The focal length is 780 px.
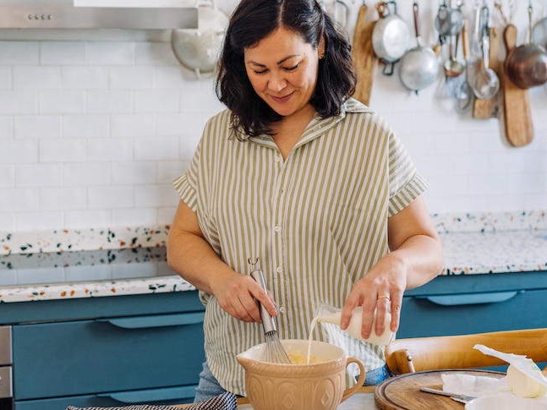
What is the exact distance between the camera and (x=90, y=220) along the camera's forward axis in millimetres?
2786

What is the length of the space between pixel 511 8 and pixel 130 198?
1.66 meters

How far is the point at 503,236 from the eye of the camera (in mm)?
3032

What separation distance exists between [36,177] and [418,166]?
143cm

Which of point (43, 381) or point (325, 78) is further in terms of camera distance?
point (43, 381)

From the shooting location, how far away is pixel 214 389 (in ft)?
4.98

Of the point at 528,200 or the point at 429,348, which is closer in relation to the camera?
the point at 429,348

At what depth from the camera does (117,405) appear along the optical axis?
7.35 ft

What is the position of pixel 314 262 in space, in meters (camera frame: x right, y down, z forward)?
(0.08, 0.11, 1.48)

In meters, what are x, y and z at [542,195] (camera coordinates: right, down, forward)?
(1.09, -0.04, 3.21)

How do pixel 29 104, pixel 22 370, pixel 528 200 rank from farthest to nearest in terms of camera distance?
pixel 528 200
pixel 29 104
pixel 22 370

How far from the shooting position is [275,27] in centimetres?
139

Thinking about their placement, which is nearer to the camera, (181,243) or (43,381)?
(181,243)

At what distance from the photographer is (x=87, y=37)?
2650mm

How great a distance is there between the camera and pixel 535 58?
9.88ft

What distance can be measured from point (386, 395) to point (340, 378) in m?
0.19

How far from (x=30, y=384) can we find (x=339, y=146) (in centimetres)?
120

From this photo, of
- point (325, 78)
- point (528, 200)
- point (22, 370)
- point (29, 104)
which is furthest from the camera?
point (528, 200)

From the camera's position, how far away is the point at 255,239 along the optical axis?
148cm

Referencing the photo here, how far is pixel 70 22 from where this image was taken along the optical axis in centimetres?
229

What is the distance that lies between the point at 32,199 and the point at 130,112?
0.46m

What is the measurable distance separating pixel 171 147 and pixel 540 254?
4.33 ft

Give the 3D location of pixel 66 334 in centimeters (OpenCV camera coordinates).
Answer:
(-58, 36, 218)
